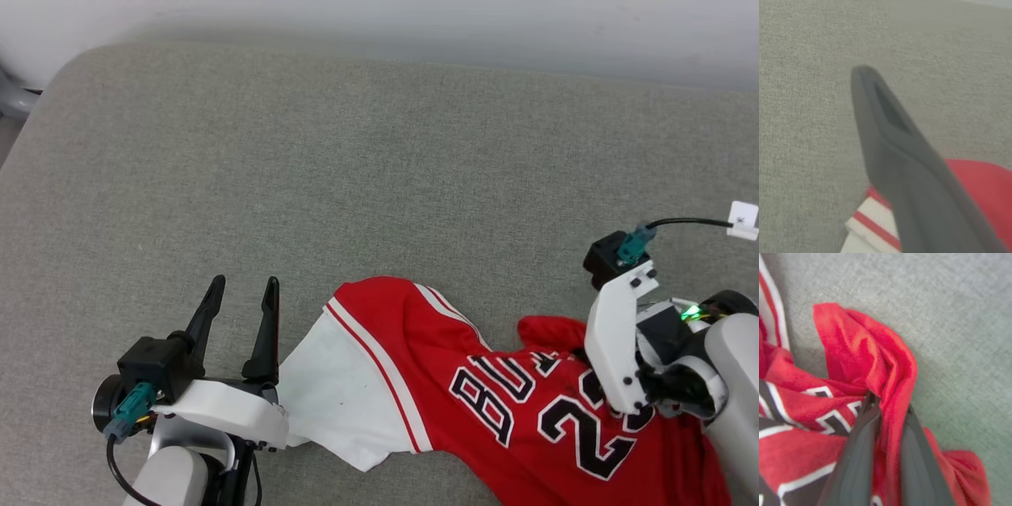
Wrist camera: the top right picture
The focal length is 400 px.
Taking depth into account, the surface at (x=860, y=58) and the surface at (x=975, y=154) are 4.0 in apart.
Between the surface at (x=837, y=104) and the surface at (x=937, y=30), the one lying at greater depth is the surface at (x=937, y=30).
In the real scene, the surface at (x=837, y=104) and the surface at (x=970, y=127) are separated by 3.4 in, point to point.
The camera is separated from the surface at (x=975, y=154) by 10.3 in.
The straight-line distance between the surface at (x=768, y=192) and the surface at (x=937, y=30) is 9.1 in.
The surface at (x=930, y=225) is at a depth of 2.8 in.
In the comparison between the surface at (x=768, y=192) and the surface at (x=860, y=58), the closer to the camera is the surface at (x=768, y=192).
